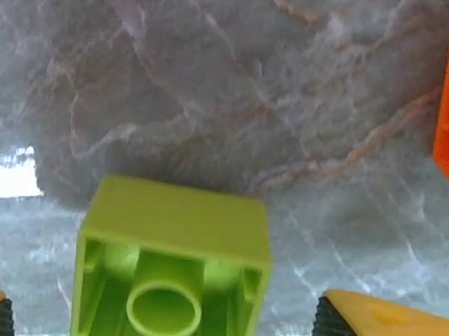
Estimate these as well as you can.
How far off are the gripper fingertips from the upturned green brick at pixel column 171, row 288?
0.5cm.
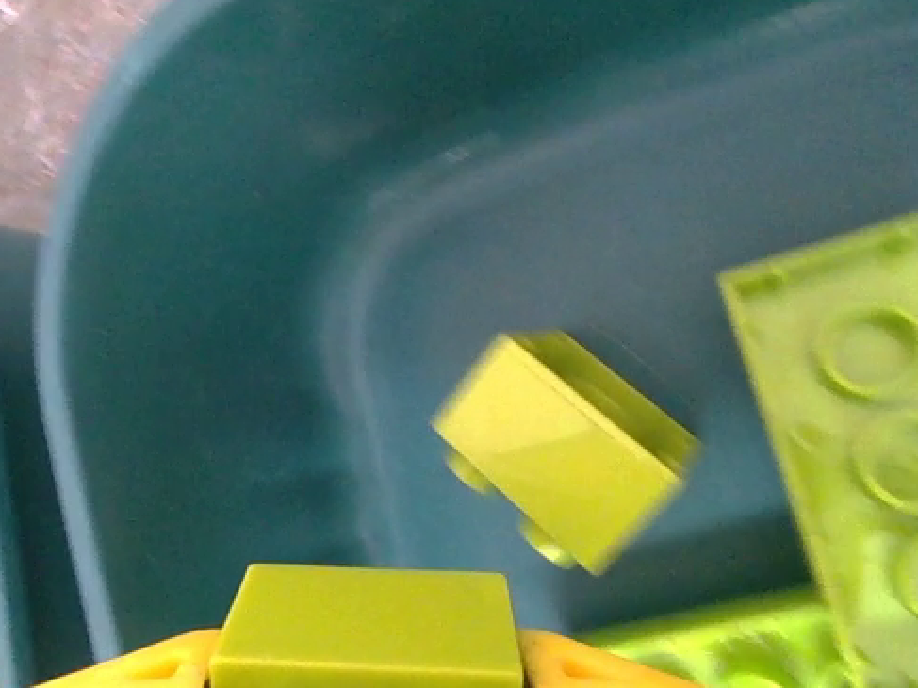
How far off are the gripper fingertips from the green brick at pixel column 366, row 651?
1.9cm.
